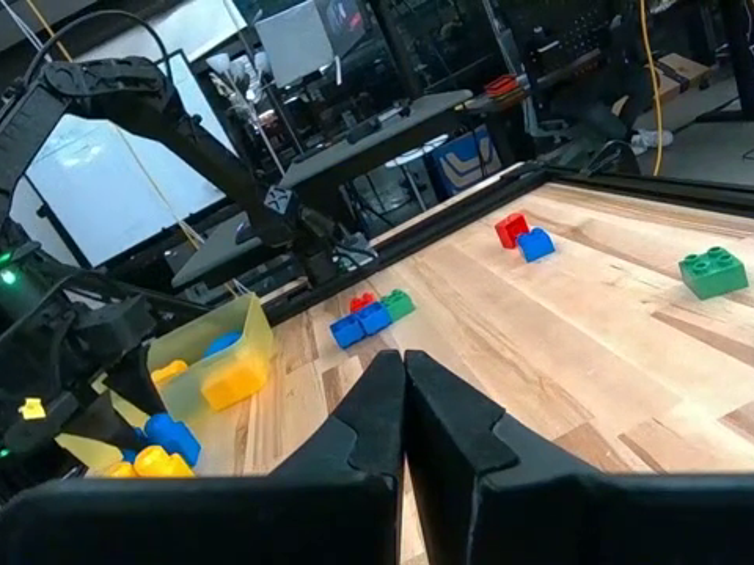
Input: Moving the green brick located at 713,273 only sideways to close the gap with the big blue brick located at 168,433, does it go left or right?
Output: left
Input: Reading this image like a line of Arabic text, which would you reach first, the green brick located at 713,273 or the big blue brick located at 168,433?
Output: the green brick
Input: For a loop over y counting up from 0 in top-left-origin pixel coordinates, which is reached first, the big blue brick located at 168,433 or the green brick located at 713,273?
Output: the green brick
